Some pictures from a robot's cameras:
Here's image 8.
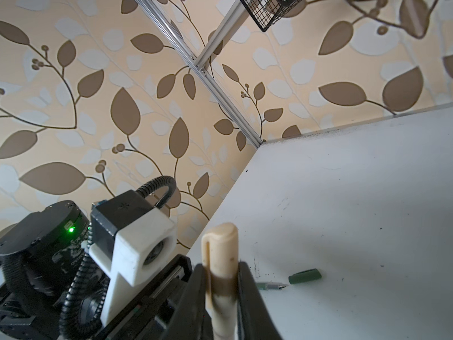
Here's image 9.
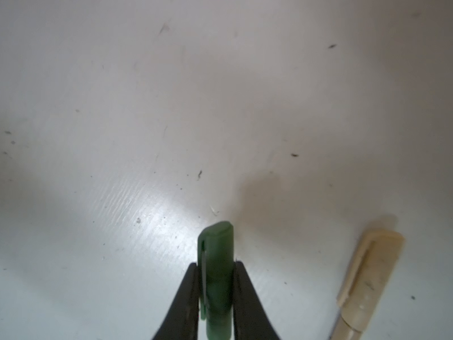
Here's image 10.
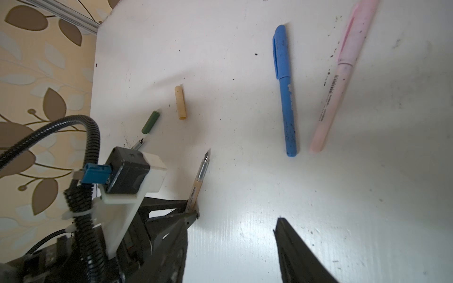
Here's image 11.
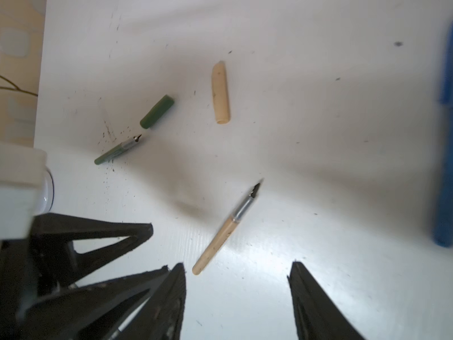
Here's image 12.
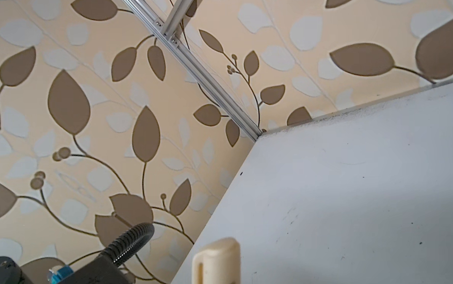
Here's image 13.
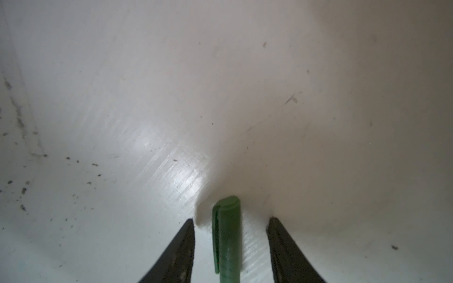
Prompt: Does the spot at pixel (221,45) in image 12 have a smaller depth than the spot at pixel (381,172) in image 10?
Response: no

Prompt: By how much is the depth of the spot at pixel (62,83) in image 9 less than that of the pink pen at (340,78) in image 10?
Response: 0.039 metres

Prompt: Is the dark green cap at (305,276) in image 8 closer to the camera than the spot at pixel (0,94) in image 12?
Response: yes

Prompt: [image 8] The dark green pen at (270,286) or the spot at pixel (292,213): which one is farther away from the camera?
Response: the spot at pixel (292,213)

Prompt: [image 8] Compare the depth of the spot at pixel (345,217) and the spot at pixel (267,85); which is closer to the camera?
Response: the spot at pixel (345,217)

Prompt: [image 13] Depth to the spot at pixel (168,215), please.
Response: approx. 0.102 metres

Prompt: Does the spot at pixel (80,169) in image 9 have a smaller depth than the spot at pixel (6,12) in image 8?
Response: yes

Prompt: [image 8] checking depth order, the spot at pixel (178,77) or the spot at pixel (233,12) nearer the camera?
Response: the spot at pixel (233,12)

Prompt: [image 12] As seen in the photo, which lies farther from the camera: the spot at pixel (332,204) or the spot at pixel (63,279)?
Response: the spot at pixel (332,204)

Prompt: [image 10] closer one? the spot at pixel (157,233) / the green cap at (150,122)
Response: the spot at pixel (157,233)

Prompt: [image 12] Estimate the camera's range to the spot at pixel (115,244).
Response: approx. 0.161 metres

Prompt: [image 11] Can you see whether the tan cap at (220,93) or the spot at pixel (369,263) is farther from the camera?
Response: the tan cap at (220,93)

